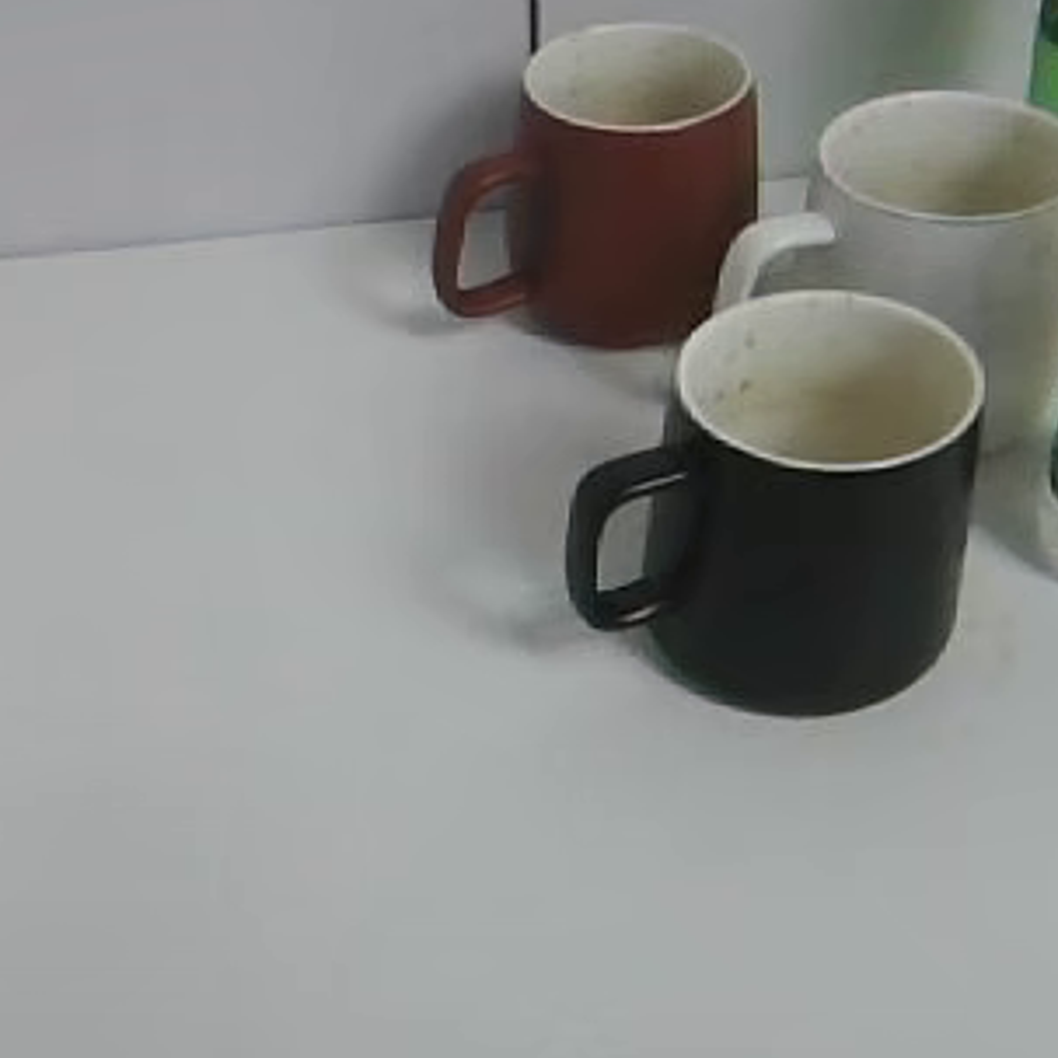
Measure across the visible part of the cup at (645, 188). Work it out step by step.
Real span ≈ 9.2 cm
Edge pixels: (496, 154), (755, 213)
Apparent span = sqrt((755 - 496)^2 + (213 - 154)^2) = 266 px
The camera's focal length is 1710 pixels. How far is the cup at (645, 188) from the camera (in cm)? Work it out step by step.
Distance from the camera = focal length * real span / apparent span = 1710 * 9.2 / 266 = 59.1 cm
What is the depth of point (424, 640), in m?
0.52
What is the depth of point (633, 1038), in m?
0.42
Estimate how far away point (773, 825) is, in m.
0.46
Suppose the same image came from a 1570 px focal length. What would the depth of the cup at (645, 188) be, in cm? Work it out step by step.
Distance from the camera = focal length * real span / apparent span = 1570 * 9.2 / 266 = 54.3 cm
